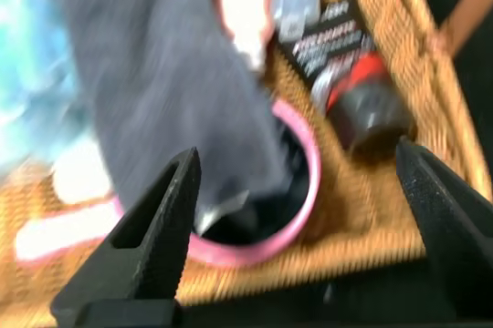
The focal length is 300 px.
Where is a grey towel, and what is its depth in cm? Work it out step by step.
Pixel: (170, 91)
Edges: (94, 116), (251, 73)
Span in pixels = √((251 − 94)² + (116 − 73)²) = 163 px
True span ≈ 8.2 cm
Distance from the camera = focal length × true span ÷ span in pixels = 300 × 8.2 ÷ 163 = 15.1 cm
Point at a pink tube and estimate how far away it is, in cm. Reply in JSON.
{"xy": [65, 237], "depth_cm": 15.4}
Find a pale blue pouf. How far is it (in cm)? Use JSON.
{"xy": [19, 82], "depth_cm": 14.2}
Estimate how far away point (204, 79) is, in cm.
15.5
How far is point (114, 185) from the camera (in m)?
0.14
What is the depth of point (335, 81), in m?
0.18
